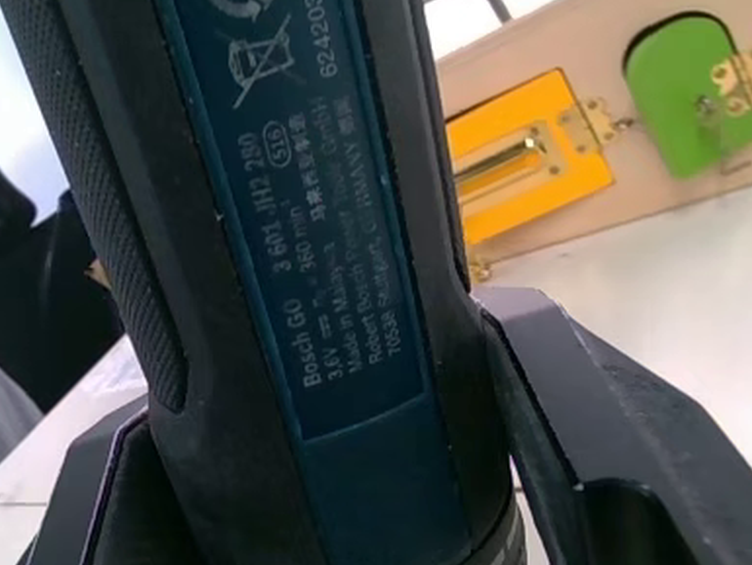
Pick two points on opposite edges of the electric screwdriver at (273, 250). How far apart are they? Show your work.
Physical span ≈ 3.0 cm
Edge pixels: (111, 282), (456, 215)
Apparent span = √((456 − 111)² + (282 − 215)²) = 351 px
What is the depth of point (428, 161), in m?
0.063
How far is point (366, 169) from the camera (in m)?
0.061
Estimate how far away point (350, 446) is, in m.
0.068
